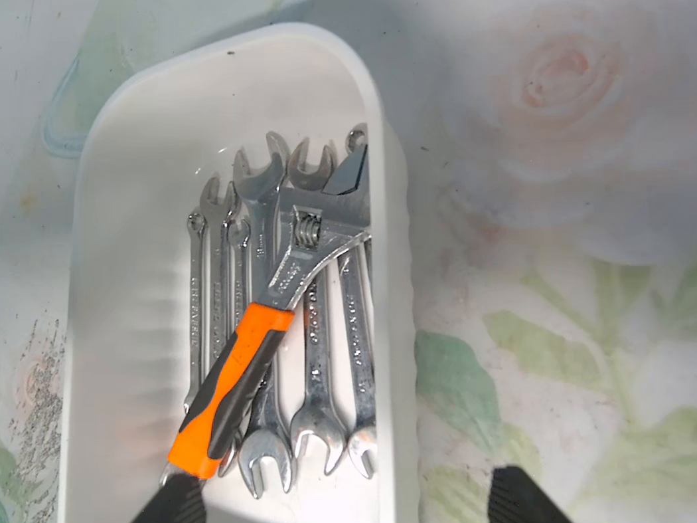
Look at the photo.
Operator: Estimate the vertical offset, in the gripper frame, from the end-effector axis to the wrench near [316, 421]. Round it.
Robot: down 4in
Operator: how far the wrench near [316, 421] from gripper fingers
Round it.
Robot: 5in
